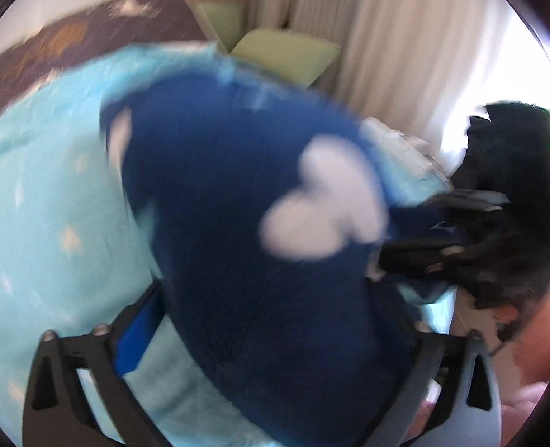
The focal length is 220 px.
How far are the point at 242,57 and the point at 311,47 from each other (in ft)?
1.187

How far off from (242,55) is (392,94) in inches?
30.64

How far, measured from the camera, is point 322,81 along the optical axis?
102.4 centimetres

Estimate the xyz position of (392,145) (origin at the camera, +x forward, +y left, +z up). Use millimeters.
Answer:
(482, -300, 195)

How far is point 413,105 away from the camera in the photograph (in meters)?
0.791

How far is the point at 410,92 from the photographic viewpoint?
29.97 inches

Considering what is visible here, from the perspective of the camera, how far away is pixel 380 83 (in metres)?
0.834

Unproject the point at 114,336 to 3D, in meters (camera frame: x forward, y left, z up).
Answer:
(0.059, 0.059, -0.042)

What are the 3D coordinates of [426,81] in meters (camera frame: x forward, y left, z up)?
(0.678, -0.700, 0.635)

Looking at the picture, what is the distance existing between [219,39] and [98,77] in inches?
26.83

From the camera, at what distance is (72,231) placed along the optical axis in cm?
14.2

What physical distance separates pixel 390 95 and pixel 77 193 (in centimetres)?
118.3

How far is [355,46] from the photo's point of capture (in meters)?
0.777

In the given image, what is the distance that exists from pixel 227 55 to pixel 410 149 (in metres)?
1.045

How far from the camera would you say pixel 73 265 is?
0.125 m

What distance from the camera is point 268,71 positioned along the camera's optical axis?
84.9 centimetres

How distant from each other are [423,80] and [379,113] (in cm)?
31.0

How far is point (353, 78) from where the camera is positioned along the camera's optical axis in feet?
2.971
